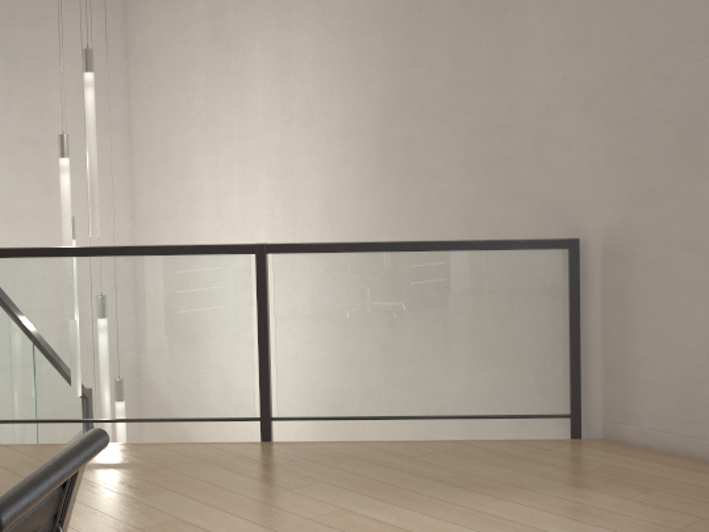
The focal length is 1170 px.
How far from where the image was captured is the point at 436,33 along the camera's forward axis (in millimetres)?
6488

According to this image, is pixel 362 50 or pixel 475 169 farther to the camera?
pixel 362 50

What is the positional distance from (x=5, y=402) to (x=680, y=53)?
3.77 metres

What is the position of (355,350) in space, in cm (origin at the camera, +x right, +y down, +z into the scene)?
(1, 43, 589)

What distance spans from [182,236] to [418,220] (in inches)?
103

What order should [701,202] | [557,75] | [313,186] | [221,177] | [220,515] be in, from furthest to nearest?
[221,177] → [313,186] → [557,75] → [701,202] → [220,515]

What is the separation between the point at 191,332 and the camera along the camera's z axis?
5.97 meters

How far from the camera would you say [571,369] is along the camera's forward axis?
577 cm

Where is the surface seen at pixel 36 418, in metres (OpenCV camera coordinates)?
(-1.62, 0.77, 6.09)

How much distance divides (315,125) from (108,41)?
249 centimetres

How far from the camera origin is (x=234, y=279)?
19.4 ft

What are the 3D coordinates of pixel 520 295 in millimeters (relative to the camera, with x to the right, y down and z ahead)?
(826, 147, 5779)

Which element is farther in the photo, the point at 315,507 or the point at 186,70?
the point at 186,70

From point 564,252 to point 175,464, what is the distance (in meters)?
2.18

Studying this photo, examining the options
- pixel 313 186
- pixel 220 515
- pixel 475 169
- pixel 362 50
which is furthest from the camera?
pixel 313 186

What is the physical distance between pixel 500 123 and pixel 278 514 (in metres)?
2.49

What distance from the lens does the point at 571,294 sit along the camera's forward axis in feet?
18.8

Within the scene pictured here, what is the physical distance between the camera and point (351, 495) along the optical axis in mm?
4980

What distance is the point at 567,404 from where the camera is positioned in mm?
5961

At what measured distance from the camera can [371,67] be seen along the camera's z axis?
694 cm

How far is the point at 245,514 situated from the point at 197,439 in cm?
410

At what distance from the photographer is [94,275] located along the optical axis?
5987mm

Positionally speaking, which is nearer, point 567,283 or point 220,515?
point 220,515
